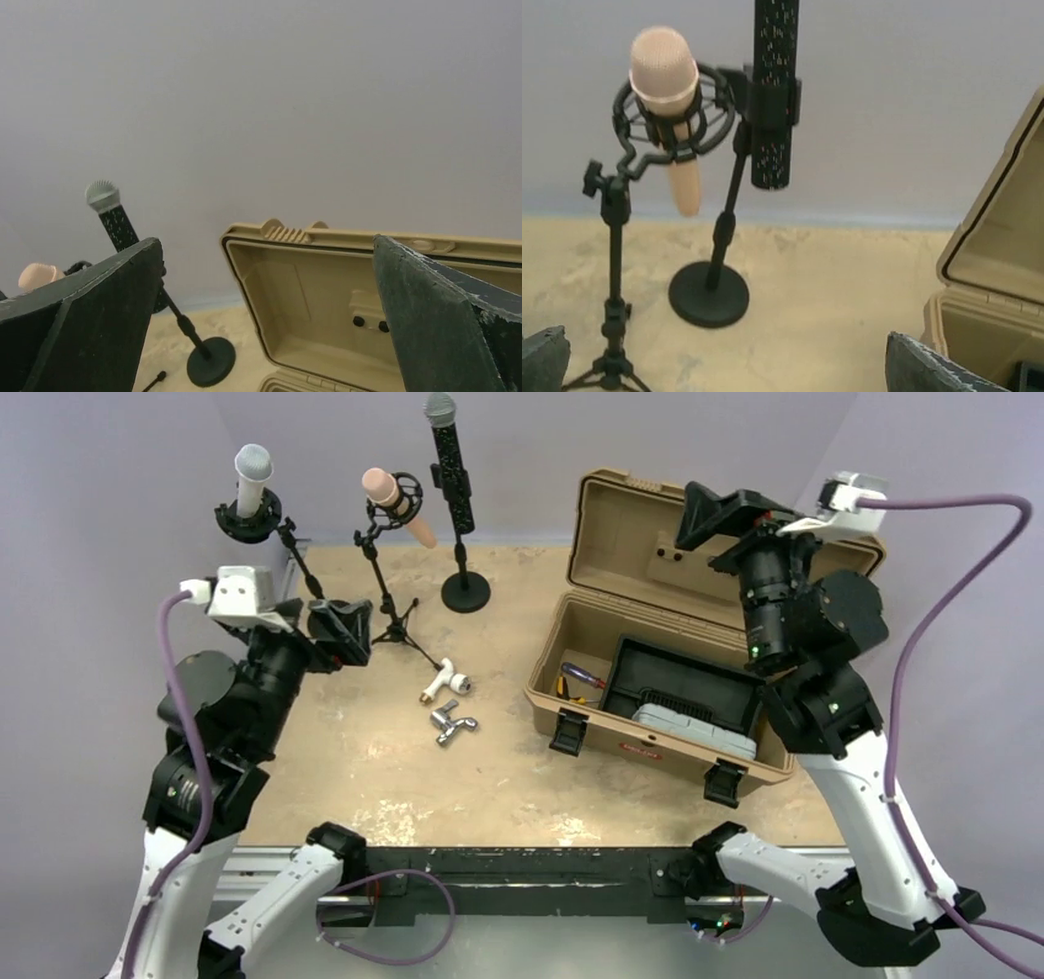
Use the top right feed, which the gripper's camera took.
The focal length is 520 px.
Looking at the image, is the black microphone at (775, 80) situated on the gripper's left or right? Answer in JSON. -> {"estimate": "right"}
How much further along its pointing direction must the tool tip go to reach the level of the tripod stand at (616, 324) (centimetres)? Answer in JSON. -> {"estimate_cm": 19}
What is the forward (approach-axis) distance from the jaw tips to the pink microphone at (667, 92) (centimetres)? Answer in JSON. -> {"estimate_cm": 25}
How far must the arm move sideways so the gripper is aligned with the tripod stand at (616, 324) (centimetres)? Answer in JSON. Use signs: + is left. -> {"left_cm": 12}
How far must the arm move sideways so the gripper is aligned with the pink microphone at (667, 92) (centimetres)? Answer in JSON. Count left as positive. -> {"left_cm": 5}
